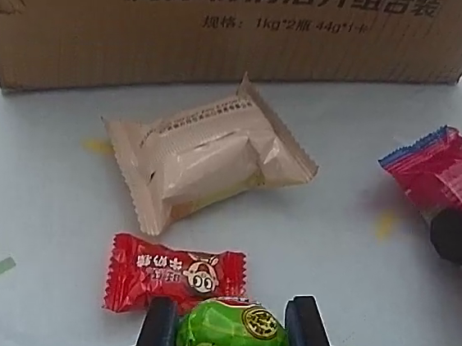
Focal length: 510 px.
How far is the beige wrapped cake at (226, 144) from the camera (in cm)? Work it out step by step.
True span ≈ 5.9 cm
Opposite edges: (125, 181), (284, 124)
Apparent span = √((284 - 125)² + (181 - 124)²) = 169 px
Depth = focal length · true span / apparent span = 510 · 5.9 / 169 = 17.8 cm
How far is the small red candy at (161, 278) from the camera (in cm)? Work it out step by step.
True span ≈ 4.4 cm
Opposite edges: (107, 271), (246, 289)
Apparent span = √((246 - 107)² + (289 - 271)²) = 140 px
Depth = focal length · true span / apparent span = 510 · 4.4 / 140 = 16.0 cm
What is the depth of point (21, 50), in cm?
17.6
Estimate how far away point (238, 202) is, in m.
0.184
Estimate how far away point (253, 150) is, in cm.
16.7
